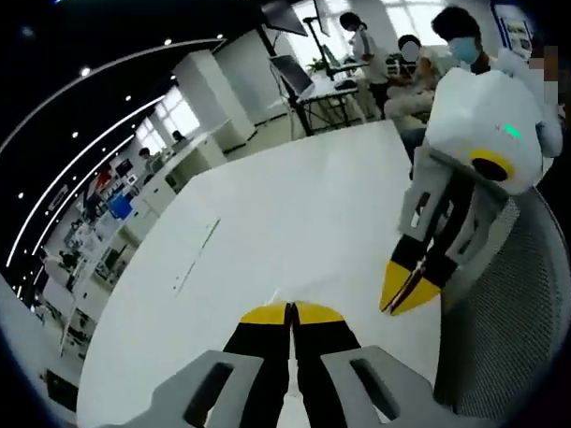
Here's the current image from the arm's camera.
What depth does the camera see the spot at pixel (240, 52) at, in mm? 3386 mm, roughly.
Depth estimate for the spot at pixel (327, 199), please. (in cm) Close to 43.3 cm.
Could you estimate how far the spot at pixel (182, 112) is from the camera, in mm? Its depth is about 3824 mm.
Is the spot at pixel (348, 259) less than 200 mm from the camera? no
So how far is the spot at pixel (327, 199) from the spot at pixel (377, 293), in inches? Somewhere around 9.3 in.
